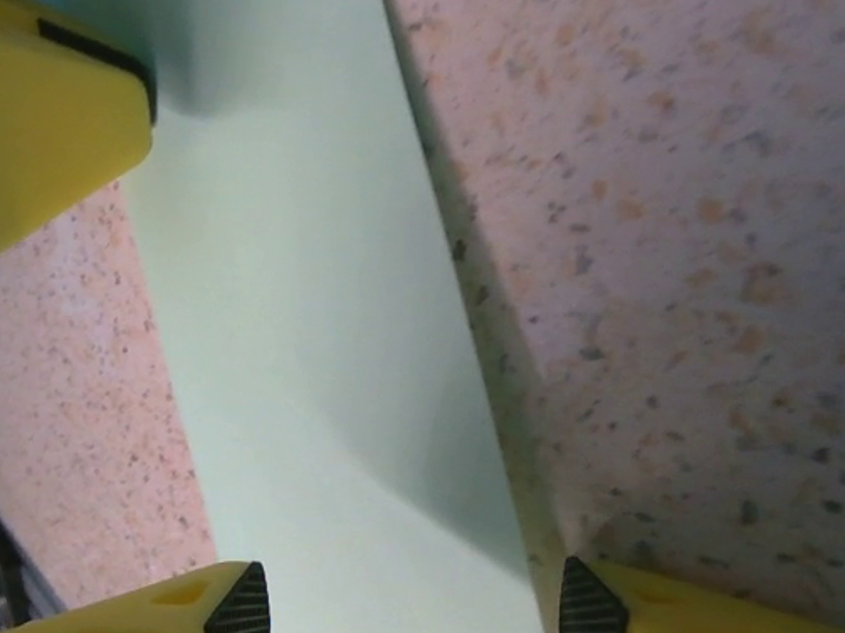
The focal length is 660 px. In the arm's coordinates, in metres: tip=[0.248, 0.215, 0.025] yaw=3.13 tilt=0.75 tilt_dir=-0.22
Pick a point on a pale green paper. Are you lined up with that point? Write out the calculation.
Pale green paper: at (320, 350)
Spot straight below the gripper: (494, 534)
Offset right in the picture ~ -0.040 m
Offset up in the picture ~ 0.024 m
Picture right, in the arm's axes = (cos(yaw), sin(yaw)) = (cos(3.13), sin(3.13)) = (-1.000, 0.012)
Picture up, in the arm's axes = (-sin(yaw), cos(yaw)) = (-0.012, -1.000)
Move = offset right * picture right + offset up * picture up = -0.040 * (-1.000, 0.012) + 0.024 * (-0.012, -1.000) = (0.040, -0.024) m
New position = tip + move = (0.248, 0.215) + (0.040, -0.024) = (0.288, 0.191) m
Length of the move = sqrt(0.040**2 + (-0.024)**2) = 0.047 m
Lined up (within 0.02 m)? 0.047 >= 0.02, so no
